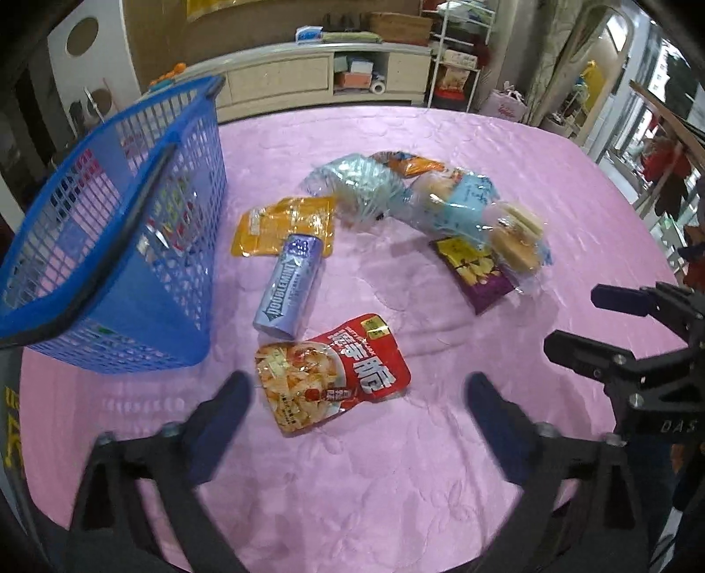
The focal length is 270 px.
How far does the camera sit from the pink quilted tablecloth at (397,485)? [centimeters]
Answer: ~12.7 cm
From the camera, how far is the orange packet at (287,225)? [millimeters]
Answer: ~221 mm
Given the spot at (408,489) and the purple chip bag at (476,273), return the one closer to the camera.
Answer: the spot at (408,489)
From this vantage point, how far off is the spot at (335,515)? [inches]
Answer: ~4.6 in
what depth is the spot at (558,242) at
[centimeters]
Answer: ~23.5 cm
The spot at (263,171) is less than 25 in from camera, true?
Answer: yes
